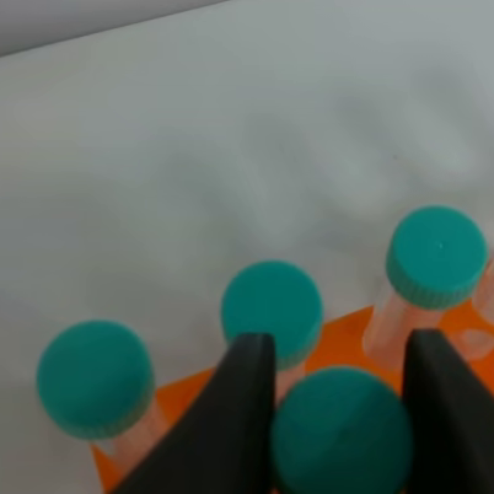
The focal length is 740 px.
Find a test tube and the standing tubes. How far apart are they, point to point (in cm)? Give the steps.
Test tube: at (339, 436), depth ≈ 10.1 cm
Standing tubes: at (436, 261), depth ≈ 17.8 cm
Difference across the image ≈ 3.1 cm
Depth difference = 17.8 − 10.1 = 7.7 cm
Distance = √(difference across the image² + depth difference²) = √(3.1² + 7.7²) = 8.3 cm
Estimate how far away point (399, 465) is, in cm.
10.0
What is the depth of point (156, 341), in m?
0.290
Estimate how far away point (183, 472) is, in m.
0.082
